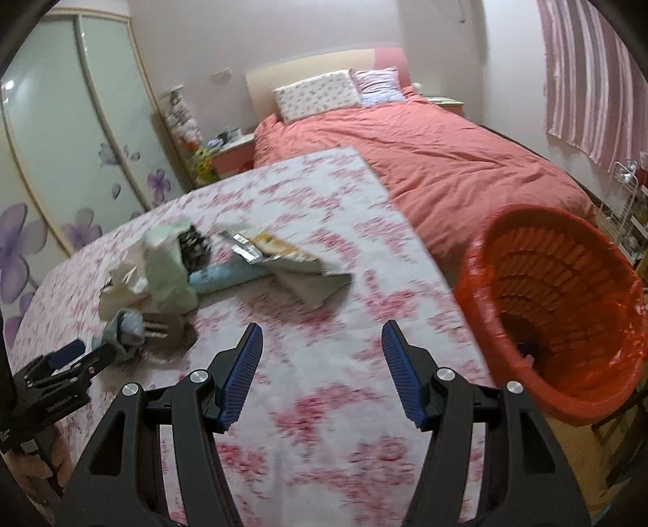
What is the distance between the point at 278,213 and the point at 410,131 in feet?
4.23

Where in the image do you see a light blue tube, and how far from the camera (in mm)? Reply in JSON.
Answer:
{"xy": [226, 280], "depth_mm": 231}

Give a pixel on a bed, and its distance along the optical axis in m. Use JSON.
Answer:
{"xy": [436, 161], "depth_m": 0.915}

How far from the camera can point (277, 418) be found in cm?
14.3

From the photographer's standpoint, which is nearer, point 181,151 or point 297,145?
point 297,145

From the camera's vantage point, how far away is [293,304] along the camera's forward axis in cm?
21.1

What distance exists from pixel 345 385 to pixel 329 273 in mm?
92

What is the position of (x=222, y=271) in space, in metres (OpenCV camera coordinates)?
(-0.101, 0.008, 0.233)

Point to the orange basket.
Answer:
[555, 307]

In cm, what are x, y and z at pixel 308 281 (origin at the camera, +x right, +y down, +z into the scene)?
(-1.3, 1.4, 20.7)

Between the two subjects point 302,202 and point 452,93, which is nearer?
point 302,202

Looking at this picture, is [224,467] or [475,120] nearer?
[224,467]

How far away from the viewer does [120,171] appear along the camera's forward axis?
116.8cm

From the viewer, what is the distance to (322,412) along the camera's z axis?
142 millimetres

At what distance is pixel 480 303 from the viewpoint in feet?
0.59

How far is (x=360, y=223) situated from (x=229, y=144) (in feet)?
6.77

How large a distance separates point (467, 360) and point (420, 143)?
4.026 ft

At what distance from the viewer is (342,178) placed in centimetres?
35.6

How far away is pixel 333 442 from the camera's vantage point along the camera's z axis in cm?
12.7

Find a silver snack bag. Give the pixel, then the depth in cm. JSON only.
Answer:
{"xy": [283, 259], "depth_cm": 20.9}

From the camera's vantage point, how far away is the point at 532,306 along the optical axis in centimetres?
32.3
